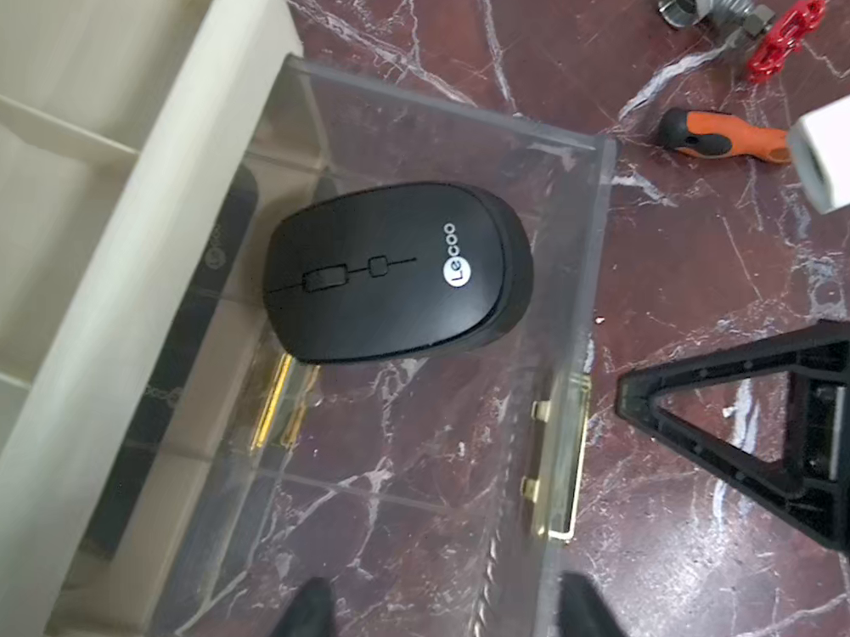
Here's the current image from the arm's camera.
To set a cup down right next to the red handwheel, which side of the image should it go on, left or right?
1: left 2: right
2
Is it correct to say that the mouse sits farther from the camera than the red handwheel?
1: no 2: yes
1
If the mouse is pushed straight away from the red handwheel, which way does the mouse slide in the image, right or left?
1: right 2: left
2
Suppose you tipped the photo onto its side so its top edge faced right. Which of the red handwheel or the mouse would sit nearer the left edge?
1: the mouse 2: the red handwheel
1
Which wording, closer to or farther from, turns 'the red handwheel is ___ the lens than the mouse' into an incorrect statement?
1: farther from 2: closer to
2
